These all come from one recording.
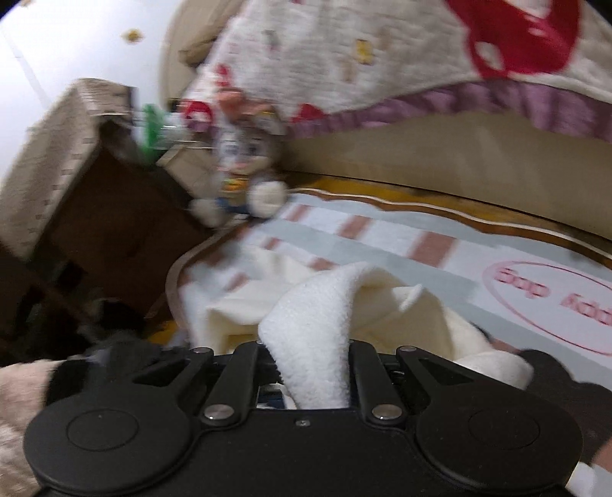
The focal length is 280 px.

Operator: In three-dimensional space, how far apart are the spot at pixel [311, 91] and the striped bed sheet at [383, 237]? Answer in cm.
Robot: Estimated: 35.4 cm.
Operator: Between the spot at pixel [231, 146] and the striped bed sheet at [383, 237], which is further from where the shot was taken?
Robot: My answer is the spot at pixel [231, 146].
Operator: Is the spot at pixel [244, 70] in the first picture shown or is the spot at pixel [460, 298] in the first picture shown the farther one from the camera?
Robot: The spot at pixel [244, 70] in the first picture shown is the more distant one.
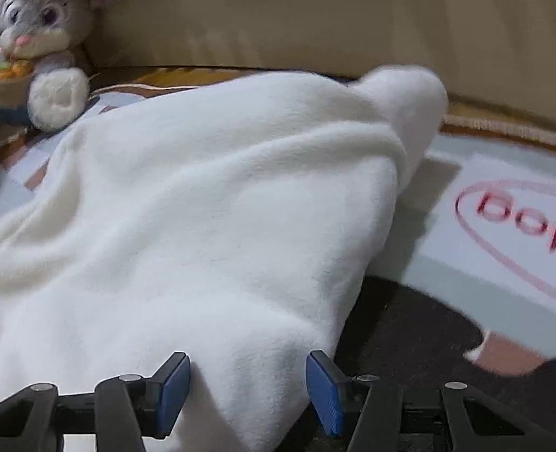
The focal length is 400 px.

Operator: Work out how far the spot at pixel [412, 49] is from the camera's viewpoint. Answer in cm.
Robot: Roughly 34.8 cm from the viewpoint.
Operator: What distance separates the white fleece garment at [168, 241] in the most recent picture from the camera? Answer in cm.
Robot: Approximately 17.2 cm.
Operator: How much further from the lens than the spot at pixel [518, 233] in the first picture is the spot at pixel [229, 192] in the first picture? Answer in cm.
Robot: It's 52.0 cm deeper.
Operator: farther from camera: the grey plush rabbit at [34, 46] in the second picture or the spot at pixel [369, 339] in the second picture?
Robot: That would be the grey plush rabbit at [34, 46] in the second picture.
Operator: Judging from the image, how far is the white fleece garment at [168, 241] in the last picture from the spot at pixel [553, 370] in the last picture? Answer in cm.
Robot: Approximately 20.2 cm.
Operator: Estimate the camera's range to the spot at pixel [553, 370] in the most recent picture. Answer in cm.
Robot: The spot at pixel [553, 370] in the most recent picture sits about 16.3 cm away.
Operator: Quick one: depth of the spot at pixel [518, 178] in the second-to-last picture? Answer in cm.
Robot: Around 33.6 cm.
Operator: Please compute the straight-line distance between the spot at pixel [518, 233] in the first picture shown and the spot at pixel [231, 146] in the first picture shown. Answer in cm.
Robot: That's roughly 79.7 cm.
